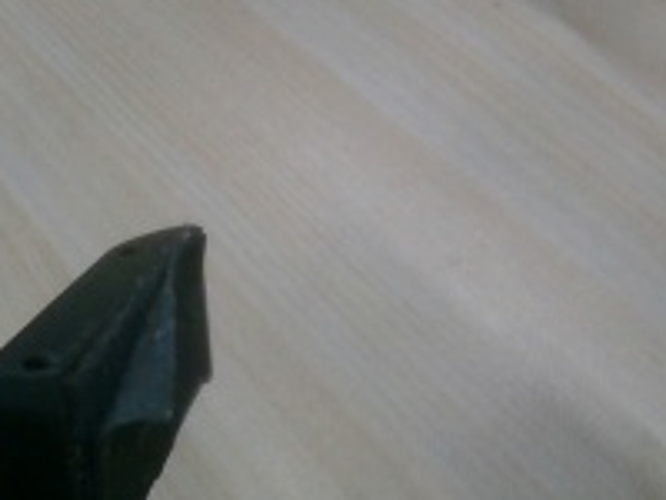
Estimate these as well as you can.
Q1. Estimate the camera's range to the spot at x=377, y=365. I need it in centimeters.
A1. About 15.2 centimeters.

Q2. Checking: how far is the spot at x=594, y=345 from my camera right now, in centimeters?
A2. About 14.4 centimeters.

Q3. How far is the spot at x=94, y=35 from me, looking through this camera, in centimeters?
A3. About 21.3 centimeters.

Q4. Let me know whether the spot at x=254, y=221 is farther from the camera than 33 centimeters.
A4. No.

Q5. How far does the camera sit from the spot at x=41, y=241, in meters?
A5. About 0.183 meters.

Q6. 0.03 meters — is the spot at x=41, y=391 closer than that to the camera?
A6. No.

